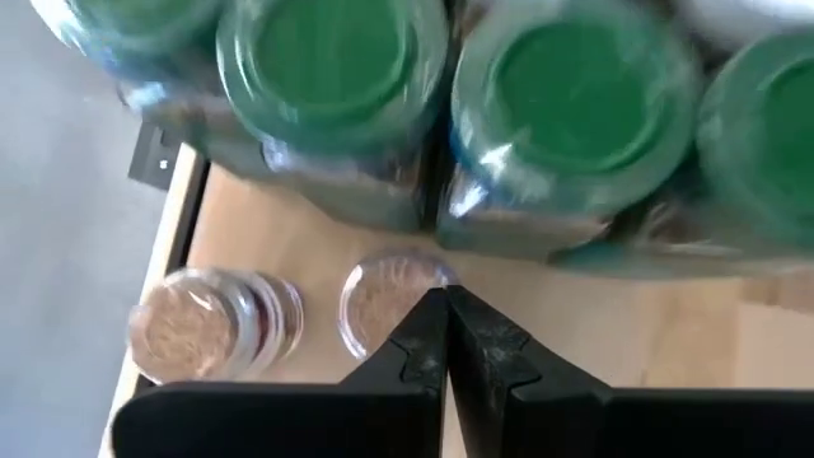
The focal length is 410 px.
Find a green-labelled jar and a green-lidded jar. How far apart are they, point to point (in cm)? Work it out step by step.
Green-labelled jar: pixel (145, 37), depth: about 7.7 cm
Green-lidded jar: pixel (575, 89), depth: about 7.0 cm
Difference across the image: about 7.9 cm
Depth difference = 7.7 - 7.0 = 0.7 cm
Total distance = sqrt(difference across the image^2 + depth difference^2) = sqrt(7.9^2 + 0.7^2) = 7.9 cm
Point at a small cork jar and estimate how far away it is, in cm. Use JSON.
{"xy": [216, 319], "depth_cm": 11.8}
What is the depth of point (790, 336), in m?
0.21
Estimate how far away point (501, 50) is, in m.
0.07
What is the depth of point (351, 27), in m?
0.07
